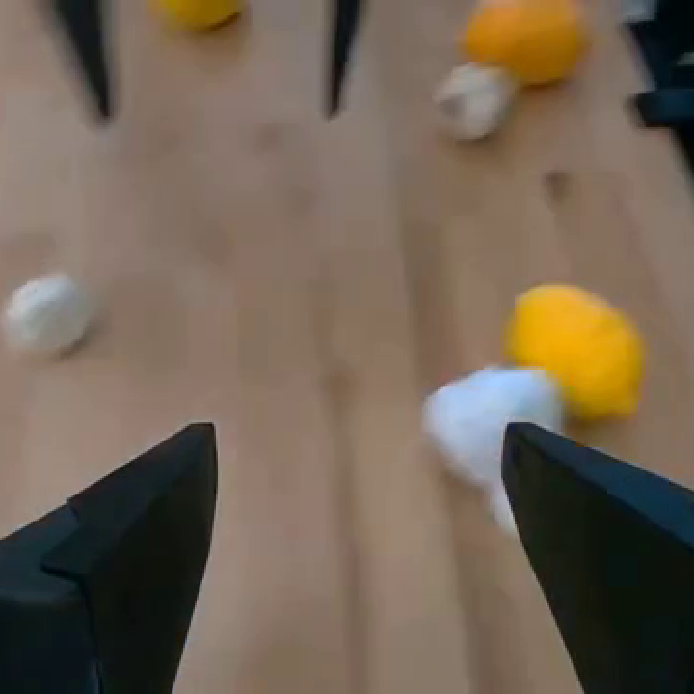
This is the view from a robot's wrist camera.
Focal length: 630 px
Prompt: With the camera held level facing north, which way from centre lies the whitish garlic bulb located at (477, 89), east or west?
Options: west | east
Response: east

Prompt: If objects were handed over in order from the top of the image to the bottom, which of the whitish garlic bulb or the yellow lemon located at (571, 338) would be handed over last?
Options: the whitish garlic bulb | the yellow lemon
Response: the yellow lemon

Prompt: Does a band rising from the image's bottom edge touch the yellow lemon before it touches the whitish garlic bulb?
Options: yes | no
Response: yes

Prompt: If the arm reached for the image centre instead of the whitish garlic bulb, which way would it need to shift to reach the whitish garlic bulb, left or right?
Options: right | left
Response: right

